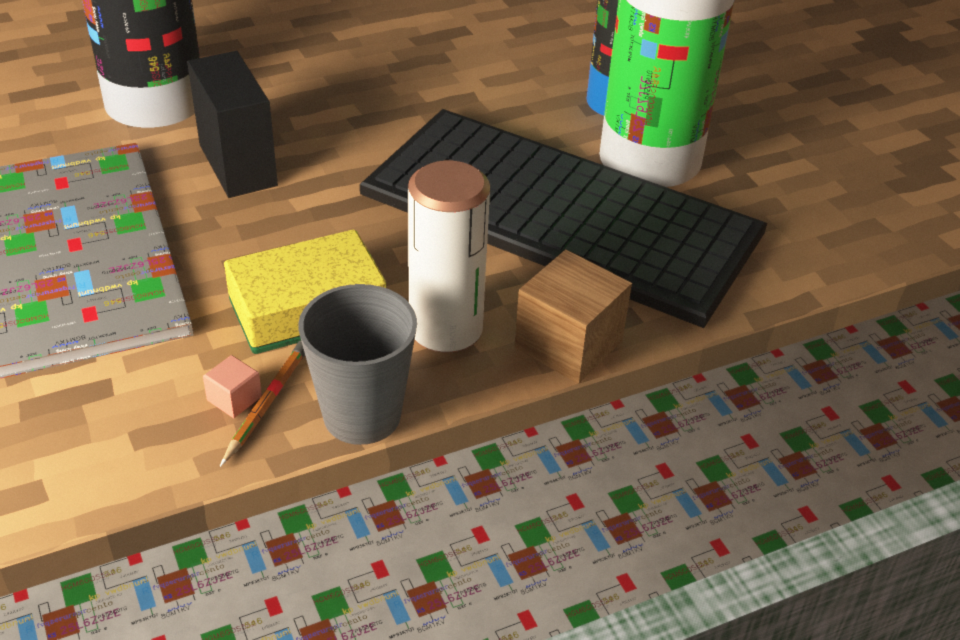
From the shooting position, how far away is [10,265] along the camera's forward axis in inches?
35.01

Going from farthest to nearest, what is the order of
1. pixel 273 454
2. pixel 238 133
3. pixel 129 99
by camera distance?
pixel 129 99
pixel 238 133
pixel 273 454

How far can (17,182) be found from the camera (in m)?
0.962

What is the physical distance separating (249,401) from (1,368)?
17.2 cm

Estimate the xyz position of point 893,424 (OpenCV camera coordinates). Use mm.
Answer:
(724, 183, 2112)

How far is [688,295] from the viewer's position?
0.884 meters

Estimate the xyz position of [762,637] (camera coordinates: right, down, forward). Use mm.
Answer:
(111, 125, 473)

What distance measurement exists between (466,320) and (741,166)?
1.096 ft

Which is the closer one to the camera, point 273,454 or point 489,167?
point 273,454

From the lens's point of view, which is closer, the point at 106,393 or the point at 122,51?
the point at 106,393

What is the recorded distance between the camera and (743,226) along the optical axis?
3.103ft

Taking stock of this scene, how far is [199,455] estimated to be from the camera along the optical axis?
77.9 centimetres

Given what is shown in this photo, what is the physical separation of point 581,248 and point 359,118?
0.872 feet

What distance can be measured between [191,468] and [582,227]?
354 millimetres

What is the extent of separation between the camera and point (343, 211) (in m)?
0.969

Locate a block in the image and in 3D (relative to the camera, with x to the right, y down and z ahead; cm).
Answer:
(571, 315), at (6.1, -0.3, 80.7)

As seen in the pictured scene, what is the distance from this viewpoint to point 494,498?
6.433 ft

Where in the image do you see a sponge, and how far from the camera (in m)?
(292,283), 0.847 m

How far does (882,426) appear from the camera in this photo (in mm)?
2108
